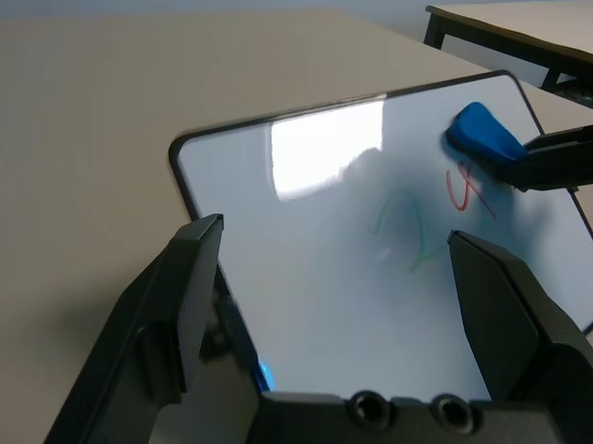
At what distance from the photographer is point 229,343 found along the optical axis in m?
0.12

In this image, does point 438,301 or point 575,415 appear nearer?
point 575,415

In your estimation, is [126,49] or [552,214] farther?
[126,49]

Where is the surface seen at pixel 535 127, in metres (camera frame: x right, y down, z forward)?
(0.130, -0.051, 0.214)

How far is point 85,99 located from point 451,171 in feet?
1.02

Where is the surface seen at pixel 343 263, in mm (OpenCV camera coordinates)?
(17, 15, 150)

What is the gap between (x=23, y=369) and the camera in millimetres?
167

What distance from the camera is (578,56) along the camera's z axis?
614 mm

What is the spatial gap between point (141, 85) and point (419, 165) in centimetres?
29.8

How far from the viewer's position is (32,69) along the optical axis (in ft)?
1.26

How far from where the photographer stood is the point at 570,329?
0.08 m

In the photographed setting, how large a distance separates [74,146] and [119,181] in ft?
0.18

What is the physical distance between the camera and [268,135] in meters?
0.15

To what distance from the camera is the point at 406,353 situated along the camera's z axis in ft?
0.49

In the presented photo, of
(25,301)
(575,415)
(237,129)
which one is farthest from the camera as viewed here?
(25,301)

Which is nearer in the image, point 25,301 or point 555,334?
point 555,334

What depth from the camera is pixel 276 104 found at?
1.212 feet

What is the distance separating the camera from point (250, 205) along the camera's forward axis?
0.463ft

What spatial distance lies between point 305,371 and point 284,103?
0.29m

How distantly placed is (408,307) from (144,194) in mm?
179

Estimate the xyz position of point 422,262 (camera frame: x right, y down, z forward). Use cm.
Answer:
(5.2, 1.7, 16.4)

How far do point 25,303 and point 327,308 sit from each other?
0.15 meters

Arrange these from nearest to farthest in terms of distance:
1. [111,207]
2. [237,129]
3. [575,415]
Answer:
1. [575,415]
2. [237,129]
3. [111,207]
